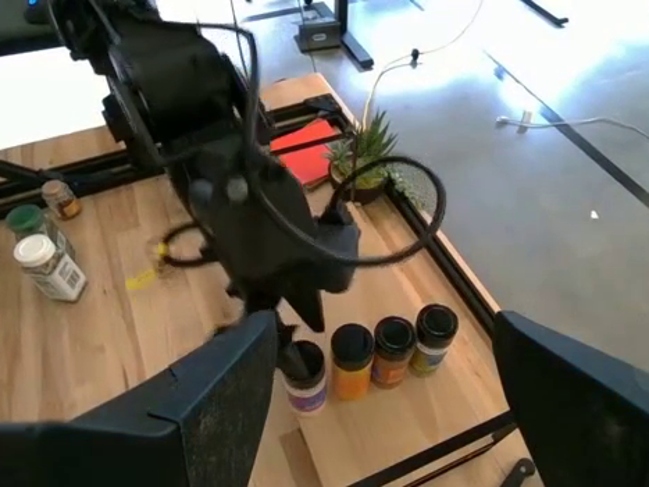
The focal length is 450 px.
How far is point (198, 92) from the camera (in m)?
0.285
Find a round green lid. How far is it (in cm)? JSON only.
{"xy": [25, 216], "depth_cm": 61.2}
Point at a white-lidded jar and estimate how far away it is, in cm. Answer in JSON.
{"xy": [50, 266], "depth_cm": 59.0}
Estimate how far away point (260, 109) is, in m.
0.301
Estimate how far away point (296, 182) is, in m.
0.267
